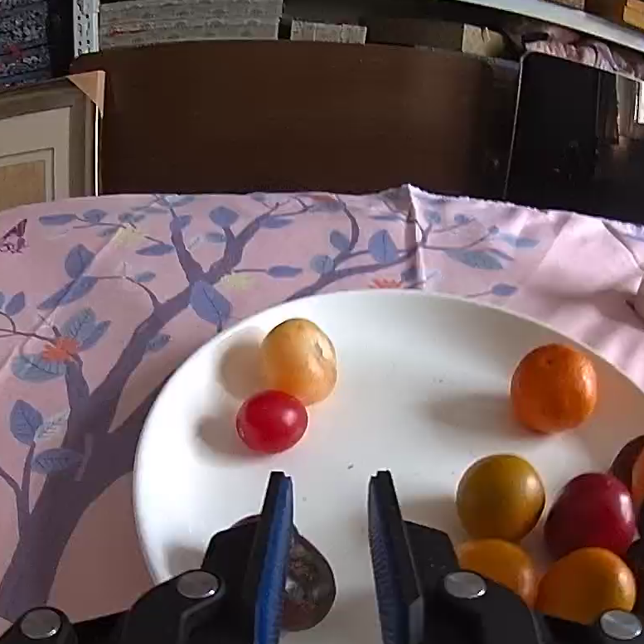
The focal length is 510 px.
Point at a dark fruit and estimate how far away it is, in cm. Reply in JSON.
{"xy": [307, 581], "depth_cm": 14.9}
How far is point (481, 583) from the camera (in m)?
0.077
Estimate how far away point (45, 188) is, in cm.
90.1
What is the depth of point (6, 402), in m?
0.247
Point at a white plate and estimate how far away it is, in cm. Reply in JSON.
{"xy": [418, 332], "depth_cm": 29.9}
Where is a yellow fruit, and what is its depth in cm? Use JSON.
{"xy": [300, 361], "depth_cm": 23.8}
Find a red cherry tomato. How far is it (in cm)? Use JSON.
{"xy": [271, 419], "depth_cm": 21.9}
